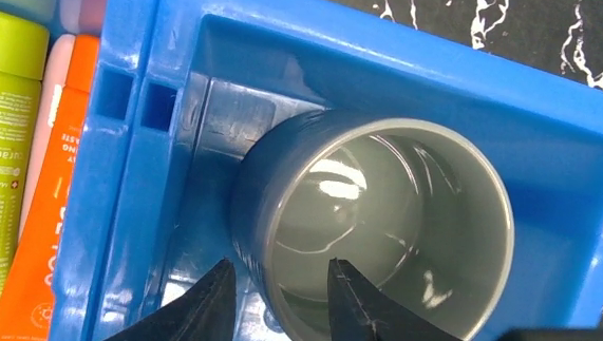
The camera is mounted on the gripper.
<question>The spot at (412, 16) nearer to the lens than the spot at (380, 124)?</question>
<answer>no</answer>
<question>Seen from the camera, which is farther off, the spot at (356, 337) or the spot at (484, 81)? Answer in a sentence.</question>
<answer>The spot at (484, 81) is more distant.</answer>
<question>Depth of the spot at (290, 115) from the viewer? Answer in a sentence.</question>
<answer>The depth is 8.9 inches.</answer>
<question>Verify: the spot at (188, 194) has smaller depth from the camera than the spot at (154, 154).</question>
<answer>no</answer>
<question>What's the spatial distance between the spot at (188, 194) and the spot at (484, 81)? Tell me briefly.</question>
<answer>5.7 inches</answer>
